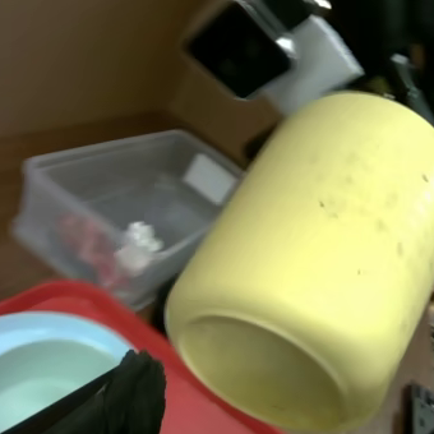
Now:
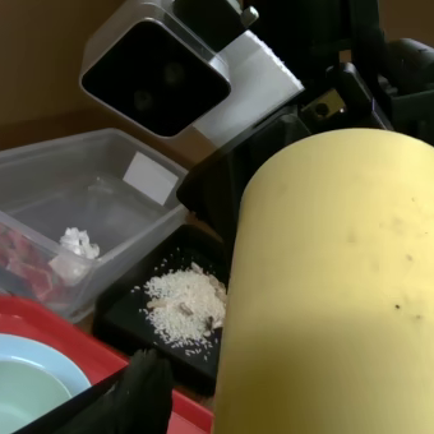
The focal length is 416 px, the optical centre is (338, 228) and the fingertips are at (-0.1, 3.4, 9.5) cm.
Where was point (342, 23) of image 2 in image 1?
[409, 22]
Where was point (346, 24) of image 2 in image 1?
[413, 23]
